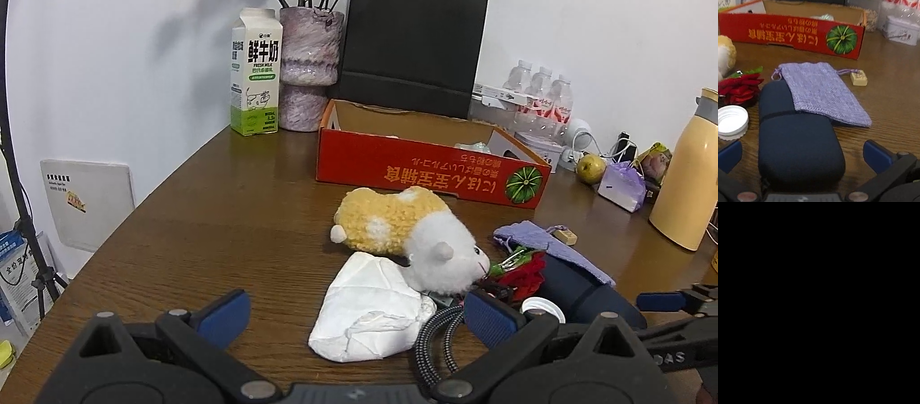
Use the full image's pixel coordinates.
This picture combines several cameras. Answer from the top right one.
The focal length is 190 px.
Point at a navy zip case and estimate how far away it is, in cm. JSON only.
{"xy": [797, 137], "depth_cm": 15.6}
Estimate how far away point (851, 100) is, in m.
0.23
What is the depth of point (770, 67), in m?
0.31
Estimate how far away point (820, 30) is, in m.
0.34
